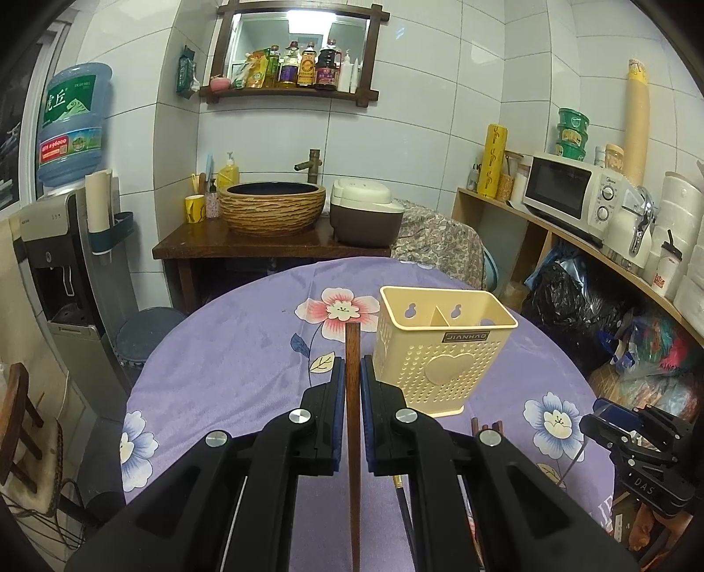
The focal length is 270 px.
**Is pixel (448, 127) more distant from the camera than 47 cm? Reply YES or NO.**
YES

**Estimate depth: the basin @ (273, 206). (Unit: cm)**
That's 74.6 cm.

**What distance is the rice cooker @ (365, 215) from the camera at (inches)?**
Its depth is about 29.6 in.

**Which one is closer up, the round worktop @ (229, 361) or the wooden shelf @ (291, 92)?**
The round worktop is closest.

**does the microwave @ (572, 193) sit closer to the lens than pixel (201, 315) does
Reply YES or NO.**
NO

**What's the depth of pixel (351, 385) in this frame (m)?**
0.116 m or so.

